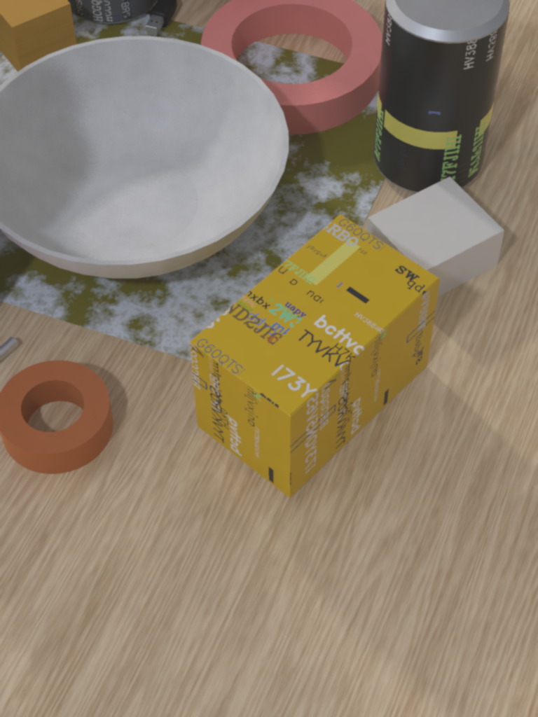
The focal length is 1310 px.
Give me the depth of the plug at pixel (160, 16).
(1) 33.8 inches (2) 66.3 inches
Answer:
(1)
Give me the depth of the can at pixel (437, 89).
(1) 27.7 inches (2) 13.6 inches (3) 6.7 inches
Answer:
(1)
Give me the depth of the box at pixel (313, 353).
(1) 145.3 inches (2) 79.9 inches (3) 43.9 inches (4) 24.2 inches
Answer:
(4)
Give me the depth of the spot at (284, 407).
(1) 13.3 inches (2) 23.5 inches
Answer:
(2)
